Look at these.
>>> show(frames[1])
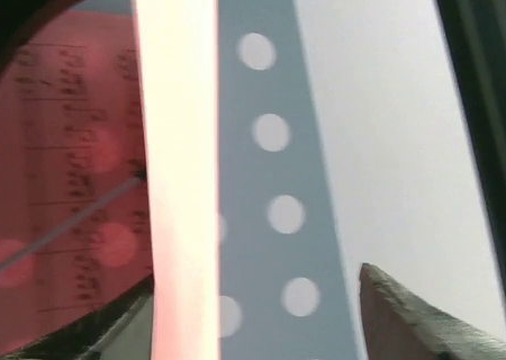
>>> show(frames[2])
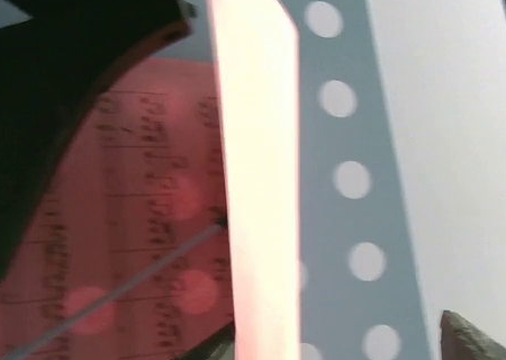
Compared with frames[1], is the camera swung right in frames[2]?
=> no
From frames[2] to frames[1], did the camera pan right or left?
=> right
